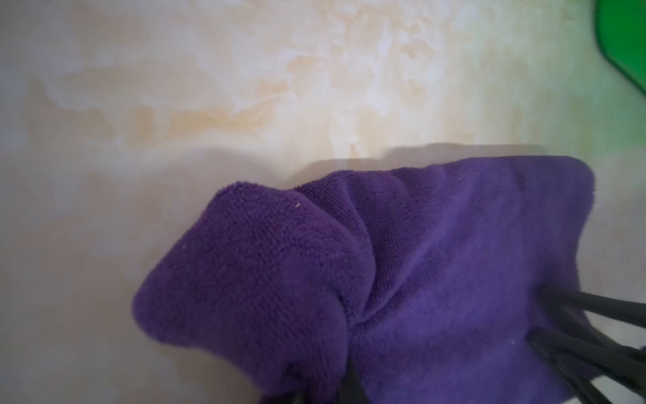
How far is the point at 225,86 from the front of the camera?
0.087 metres

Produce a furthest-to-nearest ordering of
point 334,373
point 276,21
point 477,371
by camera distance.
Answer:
point 477,371 > point 276,21 > point 334,373

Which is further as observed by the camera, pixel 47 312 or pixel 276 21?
pixel 276 21

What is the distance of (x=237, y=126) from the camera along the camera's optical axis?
8.9 centimetres

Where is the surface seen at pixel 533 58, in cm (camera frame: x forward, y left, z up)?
(17.0, -16.6, 10.1)

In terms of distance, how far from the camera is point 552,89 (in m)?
0.182

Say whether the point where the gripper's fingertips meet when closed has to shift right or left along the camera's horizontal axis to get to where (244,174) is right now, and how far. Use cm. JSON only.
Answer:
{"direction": "left", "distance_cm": 2.7}

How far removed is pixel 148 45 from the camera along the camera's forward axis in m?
0.078

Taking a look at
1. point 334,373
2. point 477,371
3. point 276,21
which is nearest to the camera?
point 334,373

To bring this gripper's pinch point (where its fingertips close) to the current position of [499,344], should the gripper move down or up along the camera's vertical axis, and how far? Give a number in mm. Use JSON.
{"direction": "down", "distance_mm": 27}

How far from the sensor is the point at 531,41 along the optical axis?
16.9cm

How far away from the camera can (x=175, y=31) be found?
0.265ft

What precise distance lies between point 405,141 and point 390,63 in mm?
38

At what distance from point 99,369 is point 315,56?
0.136 m

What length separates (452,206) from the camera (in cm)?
11.5

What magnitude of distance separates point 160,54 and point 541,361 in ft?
0.840

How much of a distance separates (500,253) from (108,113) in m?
0.196

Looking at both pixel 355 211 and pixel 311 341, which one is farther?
pixel 355 211

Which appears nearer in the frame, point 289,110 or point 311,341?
point 311,341

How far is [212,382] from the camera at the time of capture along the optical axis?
8.7 centimetres

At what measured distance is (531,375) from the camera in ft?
0.467

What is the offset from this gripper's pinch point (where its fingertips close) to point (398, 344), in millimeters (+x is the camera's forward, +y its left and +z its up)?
(13, -41, -13)

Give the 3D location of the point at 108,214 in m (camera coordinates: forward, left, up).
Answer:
(0.074, 0.068, -0.004)

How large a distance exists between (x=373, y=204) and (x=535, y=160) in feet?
0.474

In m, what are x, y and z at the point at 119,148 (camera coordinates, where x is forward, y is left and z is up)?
(0.075, 0.065, 0.017)

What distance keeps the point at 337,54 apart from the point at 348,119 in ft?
0.093

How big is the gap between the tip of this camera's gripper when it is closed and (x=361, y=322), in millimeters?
22
